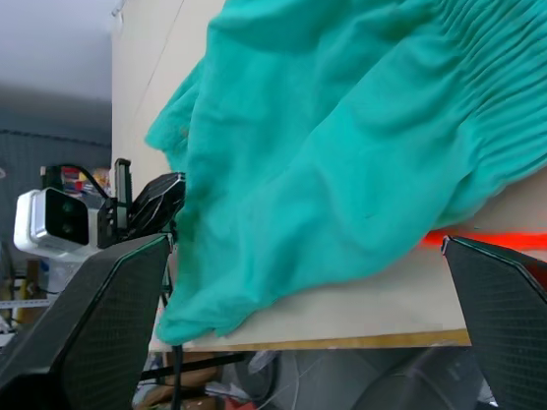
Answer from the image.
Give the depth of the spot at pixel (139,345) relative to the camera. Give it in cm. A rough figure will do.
8 centimetres
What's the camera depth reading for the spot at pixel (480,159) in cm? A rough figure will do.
12 centimetres
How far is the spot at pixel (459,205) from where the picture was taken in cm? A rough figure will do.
13 centimetres
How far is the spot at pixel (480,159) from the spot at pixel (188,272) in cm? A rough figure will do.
27 centimetres
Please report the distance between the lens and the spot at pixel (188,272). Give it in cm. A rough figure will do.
34 centimetres
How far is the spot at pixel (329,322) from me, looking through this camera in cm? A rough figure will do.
22 centimetres
